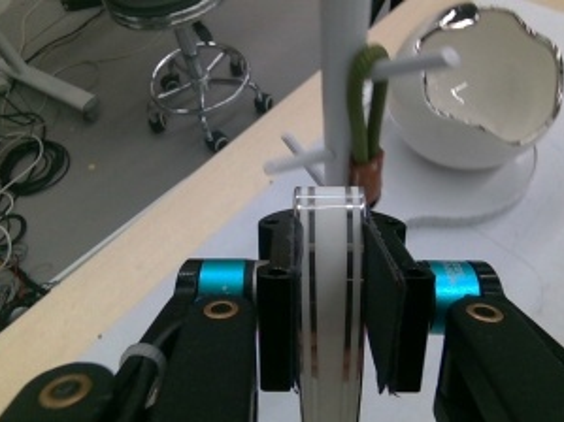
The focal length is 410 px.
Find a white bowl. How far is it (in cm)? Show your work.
Position in the image: (495, 89)
Endpoints: (422, 155), (525, 22)
Size in the image = sqrt((525 - 422)^2 + (155 - 22)^2) = 168 px
Physical size: about 13.5 cm
Depth = focal length * physical size / size in the image = 410 * 13.5 / 168 = 32.9 cm
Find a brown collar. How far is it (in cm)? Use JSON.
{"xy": [370, 174], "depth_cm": 22.4}
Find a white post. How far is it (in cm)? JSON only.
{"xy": [346, 85], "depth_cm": 18.0}
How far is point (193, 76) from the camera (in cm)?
124.1
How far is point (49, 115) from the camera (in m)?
1.422
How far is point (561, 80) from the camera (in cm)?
32.2
